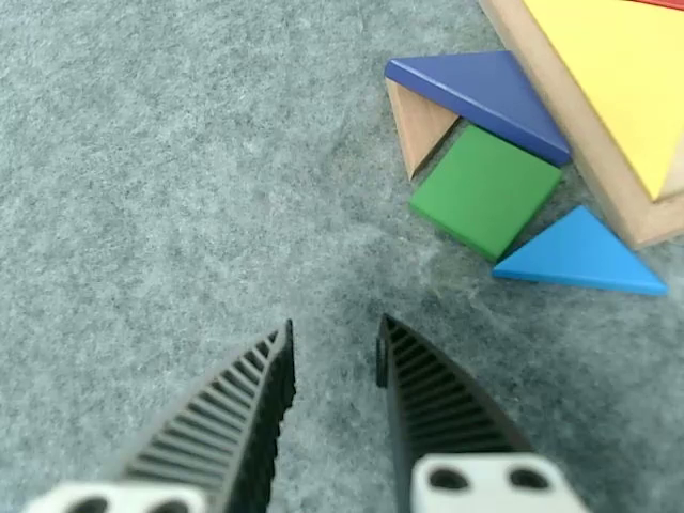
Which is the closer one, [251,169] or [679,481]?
[679,481]

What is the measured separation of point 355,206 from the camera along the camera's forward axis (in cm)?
16.6

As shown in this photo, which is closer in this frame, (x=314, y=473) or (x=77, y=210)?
(x=314, y=473)

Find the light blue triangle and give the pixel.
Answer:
(583, 255)

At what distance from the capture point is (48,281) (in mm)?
181

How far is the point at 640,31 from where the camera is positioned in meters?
0.160

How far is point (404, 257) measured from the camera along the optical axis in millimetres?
158

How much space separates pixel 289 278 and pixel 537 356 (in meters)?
0.080

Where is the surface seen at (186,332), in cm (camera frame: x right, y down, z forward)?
(-5.0, 2.8, 16.7)

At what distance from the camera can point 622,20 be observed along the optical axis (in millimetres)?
162

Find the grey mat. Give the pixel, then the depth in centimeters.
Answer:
(161, 160), 18.6 centimeters

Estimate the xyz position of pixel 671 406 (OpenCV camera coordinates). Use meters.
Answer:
(0.090, 0.041, 0.128)

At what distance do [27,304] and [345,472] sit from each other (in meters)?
0.130

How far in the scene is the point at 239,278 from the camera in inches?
6.61

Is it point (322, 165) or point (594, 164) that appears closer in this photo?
point (594, 164)

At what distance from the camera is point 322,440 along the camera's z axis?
15.2 cm

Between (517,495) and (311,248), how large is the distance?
0.356 feet

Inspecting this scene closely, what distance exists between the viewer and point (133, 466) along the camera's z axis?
3.13 inches

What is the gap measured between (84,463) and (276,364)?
0.098 meters
